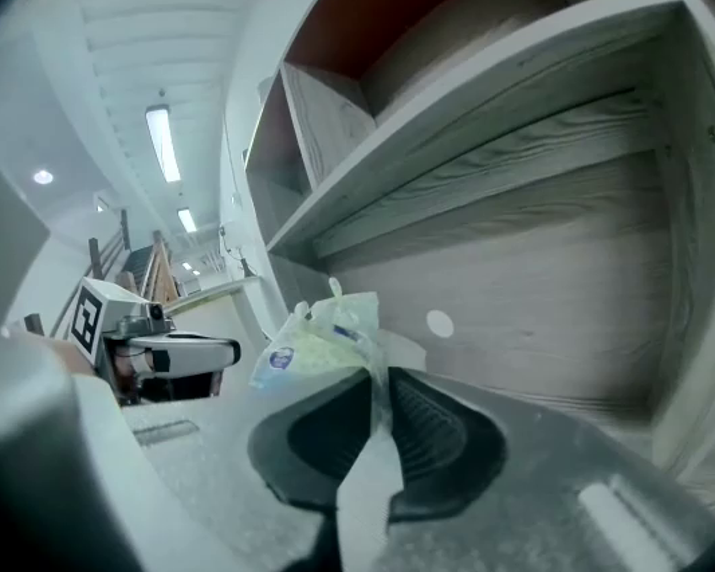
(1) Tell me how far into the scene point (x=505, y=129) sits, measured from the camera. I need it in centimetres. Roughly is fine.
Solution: That's 12 cm.
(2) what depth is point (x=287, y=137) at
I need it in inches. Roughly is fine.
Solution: It's 14 in away.
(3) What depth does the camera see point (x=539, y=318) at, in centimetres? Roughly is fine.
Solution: About 18 cm from the camera.
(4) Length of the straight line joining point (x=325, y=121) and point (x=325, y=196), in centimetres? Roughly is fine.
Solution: About 11 cm.
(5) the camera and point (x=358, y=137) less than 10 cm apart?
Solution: no
